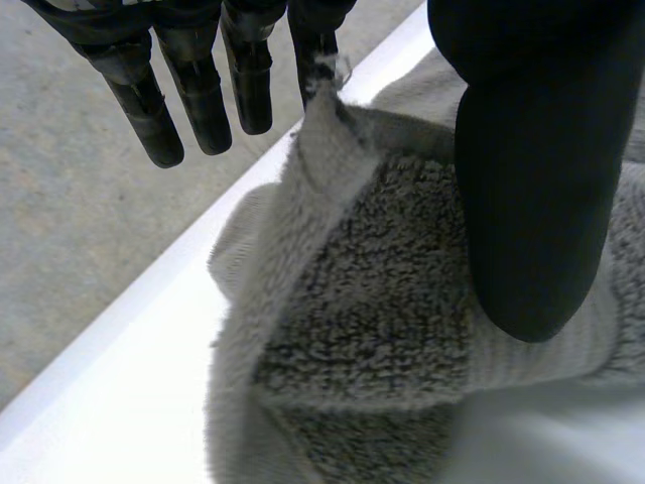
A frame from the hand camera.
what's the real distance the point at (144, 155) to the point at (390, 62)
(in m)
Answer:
0.40 metres
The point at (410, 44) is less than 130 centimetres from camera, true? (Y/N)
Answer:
Y
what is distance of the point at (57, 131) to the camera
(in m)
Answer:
0.53 metres
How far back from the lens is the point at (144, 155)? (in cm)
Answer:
59 centimetres
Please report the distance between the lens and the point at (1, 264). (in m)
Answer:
0.51 metres
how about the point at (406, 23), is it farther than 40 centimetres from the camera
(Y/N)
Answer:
Y
